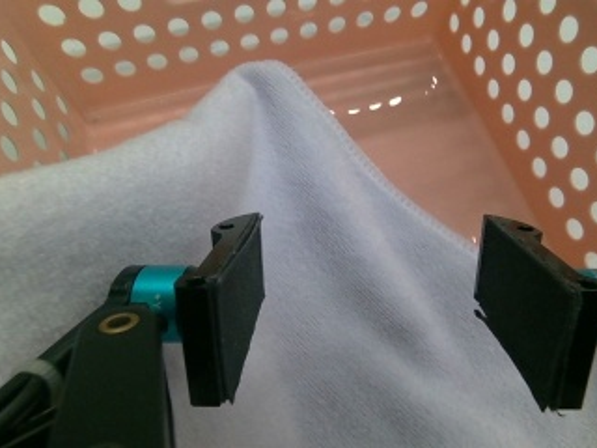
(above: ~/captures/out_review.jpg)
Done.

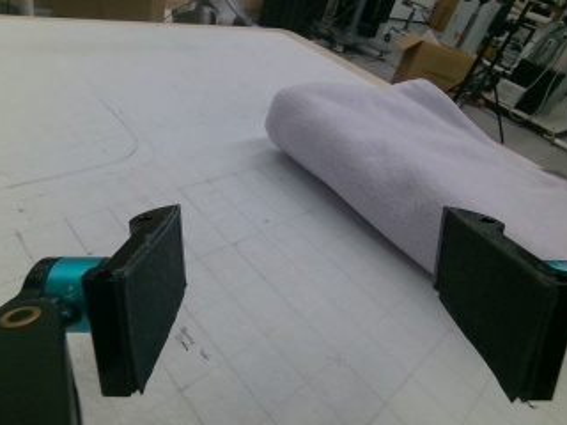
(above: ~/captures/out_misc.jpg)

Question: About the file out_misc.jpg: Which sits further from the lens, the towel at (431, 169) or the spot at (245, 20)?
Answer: The spot at (245, 20).

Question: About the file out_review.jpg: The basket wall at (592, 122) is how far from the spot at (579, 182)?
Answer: 24 millimeters.

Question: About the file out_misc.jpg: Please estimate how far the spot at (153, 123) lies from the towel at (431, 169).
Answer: 177 millimeters.

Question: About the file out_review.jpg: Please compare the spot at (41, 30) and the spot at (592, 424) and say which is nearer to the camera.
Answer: The spot at (592, 424).

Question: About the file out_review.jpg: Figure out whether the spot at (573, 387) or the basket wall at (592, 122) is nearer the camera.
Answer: The spot at (573, 387).

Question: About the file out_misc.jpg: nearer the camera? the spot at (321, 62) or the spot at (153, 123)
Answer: The spot at (153, 123).

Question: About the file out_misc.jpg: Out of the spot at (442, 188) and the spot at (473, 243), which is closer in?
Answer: The spot at (473, 243).

